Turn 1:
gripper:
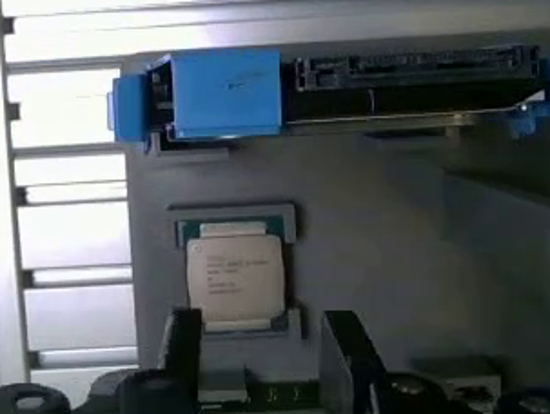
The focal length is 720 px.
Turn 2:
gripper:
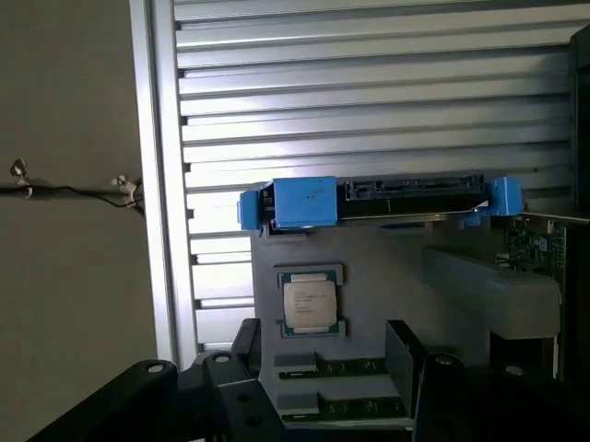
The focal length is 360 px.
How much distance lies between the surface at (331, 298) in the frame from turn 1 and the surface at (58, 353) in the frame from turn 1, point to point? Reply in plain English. I'd say 5.1 inches.
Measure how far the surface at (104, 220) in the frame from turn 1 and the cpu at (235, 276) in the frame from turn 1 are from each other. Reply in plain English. I'd say 2.6 inches.
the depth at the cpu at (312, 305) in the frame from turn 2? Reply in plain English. 11.3 inches or so.
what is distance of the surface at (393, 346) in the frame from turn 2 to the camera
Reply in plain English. The depth is 5.2 inches.
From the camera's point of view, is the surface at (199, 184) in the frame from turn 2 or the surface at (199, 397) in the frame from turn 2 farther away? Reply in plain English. The surface at (199, 184) in the frame from turn 2.
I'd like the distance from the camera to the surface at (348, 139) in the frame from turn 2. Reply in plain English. The depth is 11.9 inches.
